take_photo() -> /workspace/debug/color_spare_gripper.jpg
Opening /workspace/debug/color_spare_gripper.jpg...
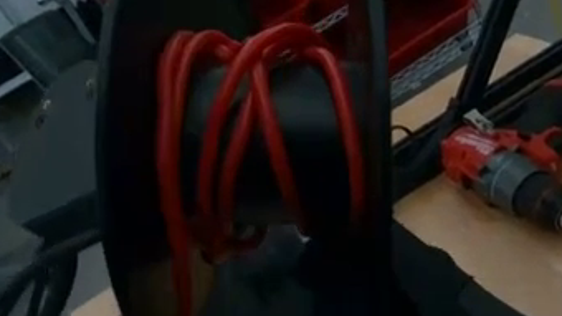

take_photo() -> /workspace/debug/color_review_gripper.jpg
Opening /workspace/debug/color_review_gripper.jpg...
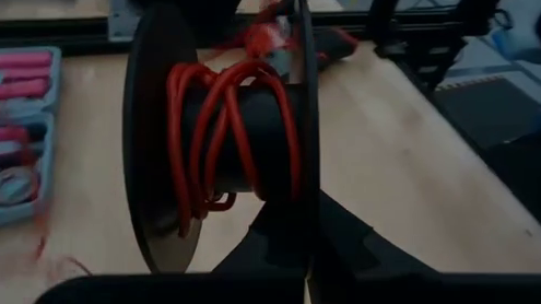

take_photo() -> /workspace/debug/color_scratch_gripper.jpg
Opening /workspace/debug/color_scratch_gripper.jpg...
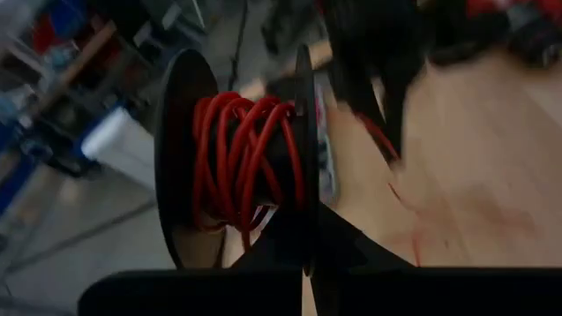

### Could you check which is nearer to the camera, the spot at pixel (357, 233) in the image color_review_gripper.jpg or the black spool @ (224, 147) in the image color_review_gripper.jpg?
the spot at pixel (357, 233) in the image color_review_gripper.jpg

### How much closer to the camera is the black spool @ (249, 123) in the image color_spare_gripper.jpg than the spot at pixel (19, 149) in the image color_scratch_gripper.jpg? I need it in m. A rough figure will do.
3.3 meters

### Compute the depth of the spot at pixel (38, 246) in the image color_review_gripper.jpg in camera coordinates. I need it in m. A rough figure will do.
0.3 meters

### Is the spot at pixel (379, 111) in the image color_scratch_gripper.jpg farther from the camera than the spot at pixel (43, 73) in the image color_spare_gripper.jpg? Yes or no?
no

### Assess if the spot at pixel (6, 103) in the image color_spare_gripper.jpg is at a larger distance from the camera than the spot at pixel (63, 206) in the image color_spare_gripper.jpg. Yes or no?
yes

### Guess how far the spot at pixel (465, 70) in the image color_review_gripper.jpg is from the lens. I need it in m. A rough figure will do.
2.1 meters

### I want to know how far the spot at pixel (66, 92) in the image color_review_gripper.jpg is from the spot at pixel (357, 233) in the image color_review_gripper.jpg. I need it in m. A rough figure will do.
0.5 meters

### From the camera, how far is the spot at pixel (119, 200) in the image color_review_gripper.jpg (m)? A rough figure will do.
0.4 meters

